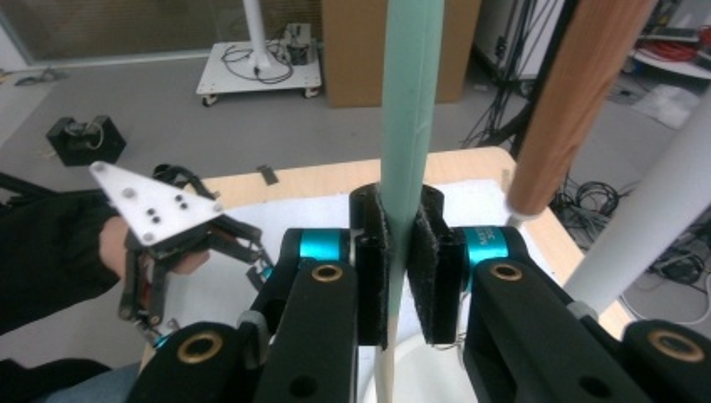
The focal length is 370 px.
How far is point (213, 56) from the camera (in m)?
2.243
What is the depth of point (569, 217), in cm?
139.5
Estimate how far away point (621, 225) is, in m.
0.132
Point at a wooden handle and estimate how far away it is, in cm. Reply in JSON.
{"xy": [607, 20], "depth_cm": 9.6}
